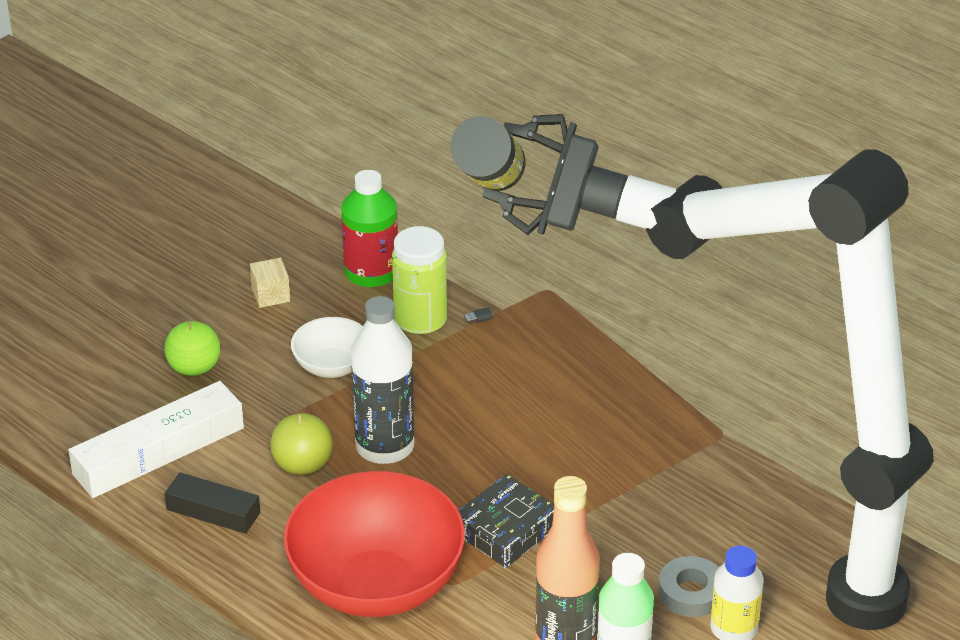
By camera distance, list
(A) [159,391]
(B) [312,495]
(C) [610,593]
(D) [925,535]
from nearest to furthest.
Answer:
(C) [610,593]
(B) [312,495]
(A) [159,391]
(D) [925,535]

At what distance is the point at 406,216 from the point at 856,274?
2222mm

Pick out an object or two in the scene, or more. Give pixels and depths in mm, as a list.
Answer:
- bottle [487,153]: 2355 mm

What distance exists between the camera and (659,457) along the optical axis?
2.584 metres

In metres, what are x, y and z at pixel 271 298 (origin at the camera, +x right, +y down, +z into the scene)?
(-0.240, -0.025, 2.771)

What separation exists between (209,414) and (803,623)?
67.0cm

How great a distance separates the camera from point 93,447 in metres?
2.542

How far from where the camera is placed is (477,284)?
418.4 cm

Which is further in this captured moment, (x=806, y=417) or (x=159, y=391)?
(x=806, y=417)

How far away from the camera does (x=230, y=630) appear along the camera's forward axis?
3.576 metres

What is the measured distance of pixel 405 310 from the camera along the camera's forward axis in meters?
2.713

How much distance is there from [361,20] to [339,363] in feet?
7.265

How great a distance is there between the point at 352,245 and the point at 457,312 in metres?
0.144

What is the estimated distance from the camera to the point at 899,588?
2.392 metres

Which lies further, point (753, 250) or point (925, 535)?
point (753, 250)

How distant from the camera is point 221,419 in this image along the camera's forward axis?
2.590 meters

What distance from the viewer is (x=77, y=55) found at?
4.718 m

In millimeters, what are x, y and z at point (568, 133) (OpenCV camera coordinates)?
(90, -190, 2454)
